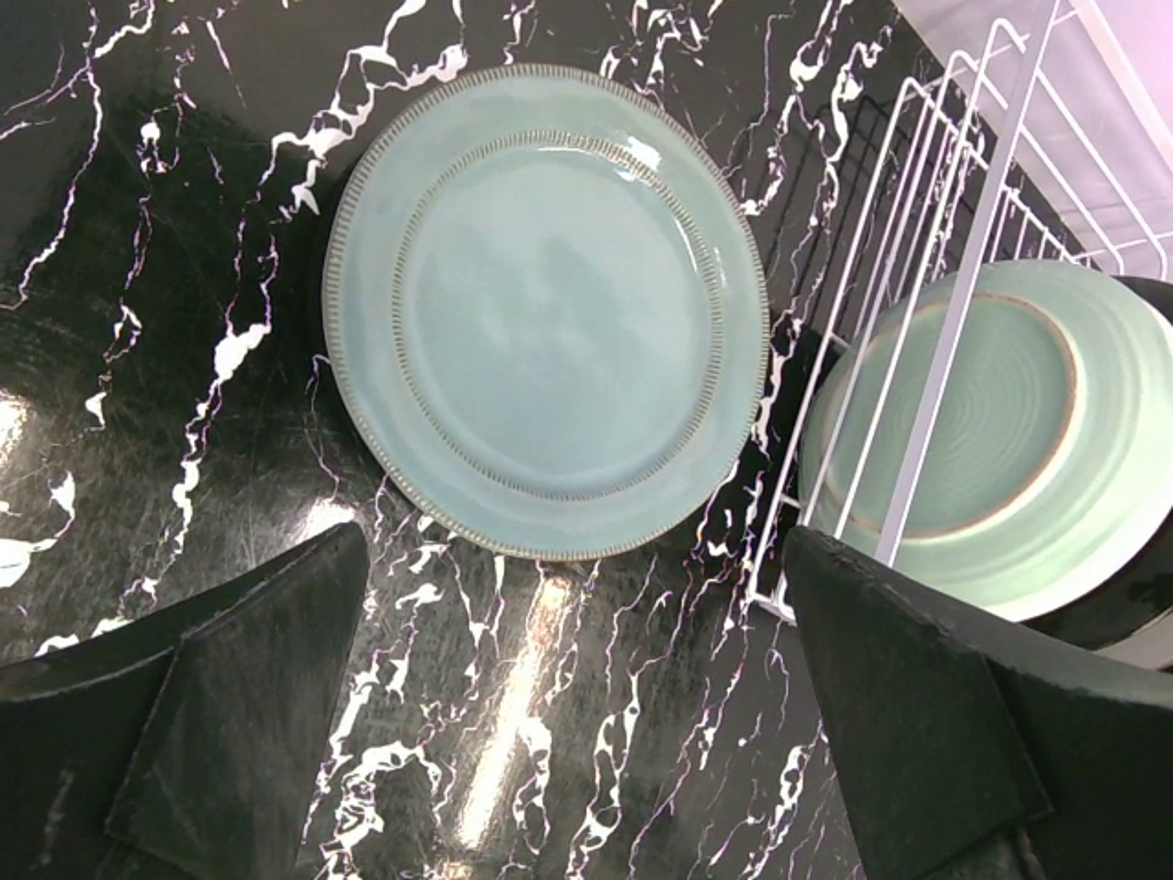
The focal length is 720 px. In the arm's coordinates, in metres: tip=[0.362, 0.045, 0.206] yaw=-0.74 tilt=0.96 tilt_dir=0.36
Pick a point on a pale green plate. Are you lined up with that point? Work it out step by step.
Pale green plate: pixel (547, 312)
Going straight down, the gripper lands at: (341, 470)
Gap right in the picture ≈ 0.089 m
Gap up in the picture ≈ 0.073 m
Picture right, in the arm's axes = (cos(yaw), sin(yaw)) = (cos(-0.74), sin(-0.74)) = (0.738, -0.674)
Picture up, in the arm's axes = (-sin(yaw), cos(yaw)) = (0.674, 0.738)
Move = gap right × picture right + gap up × picture up = 0.089 × (0.738, -0.674) + 0.073 × (0.674, 0.738) = (0.115, -0.006) m
Goal = tip + move = (0.362, 0.045) + (0.115, -0.006) = (0.477, 0.039) m
Distance to move = √(0.115² + (-0.006)²) = 0.115 m
Lined up (within 0.02 m)? 0.115 ≥ 0.02, so no
